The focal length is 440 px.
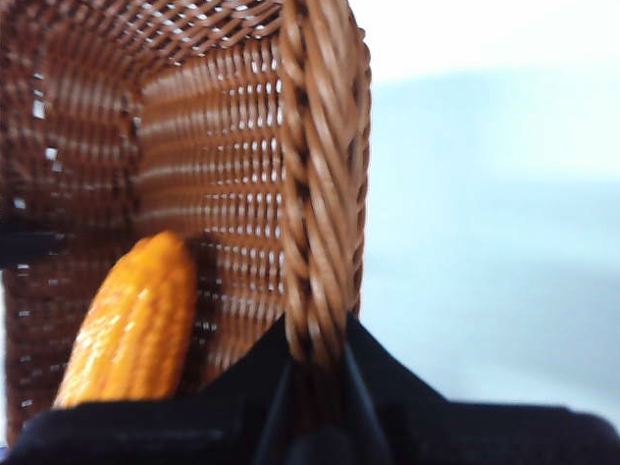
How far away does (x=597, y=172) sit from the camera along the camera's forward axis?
267 mm

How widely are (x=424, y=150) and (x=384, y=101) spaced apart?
59 mm

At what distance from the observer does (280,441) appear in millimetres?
94

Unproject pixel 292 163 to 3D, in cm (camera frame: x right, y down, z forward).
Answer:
(-0.4, -1.6, 10.4)

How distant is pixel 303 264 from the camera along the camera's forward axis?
0.341 ft

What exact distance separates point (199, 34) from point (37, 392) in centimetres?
19.4

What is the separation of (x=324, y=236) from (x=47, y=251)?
0.186 metres

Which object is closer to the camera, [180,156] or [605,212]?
[180,156]

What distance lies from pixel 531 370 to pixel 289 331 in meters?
0.208

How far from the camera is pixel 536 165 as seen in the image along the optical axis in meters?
0.285

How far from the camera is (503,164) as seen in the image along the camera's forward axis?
0.969 ft

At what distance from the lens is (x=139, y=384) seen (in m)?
0.186

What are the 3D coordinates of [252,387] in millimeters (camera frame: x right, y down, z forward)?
(-11, 29, 84)

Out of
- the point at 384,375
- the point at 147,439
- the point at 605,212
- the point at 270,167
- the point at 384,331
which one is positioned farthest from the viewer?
the point at 384,331

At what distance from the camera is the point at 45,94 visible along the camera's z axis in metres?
0.232

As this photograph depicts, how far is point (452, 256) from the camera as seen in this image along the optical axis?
0.296m

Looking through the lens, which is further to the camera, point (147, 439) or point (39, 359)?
point (39, 359)

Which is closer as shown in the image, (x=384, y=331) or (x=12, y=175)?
(x=12, y=175)

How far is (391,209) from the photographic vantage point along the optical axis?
32.6cm

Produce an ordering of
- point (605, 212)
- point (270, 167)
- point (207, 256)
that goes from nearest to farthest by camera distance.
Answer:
point (270, 167) < point (207, 256) < point (605, 212)

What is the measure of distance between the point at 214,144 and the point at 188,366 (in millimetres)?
113

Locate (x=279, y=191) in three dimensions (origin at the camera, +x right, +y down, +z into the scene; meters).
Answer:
(-0.013, -0.018, 0.190)

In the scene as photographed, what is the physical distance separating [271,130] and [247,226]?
0.144 ft
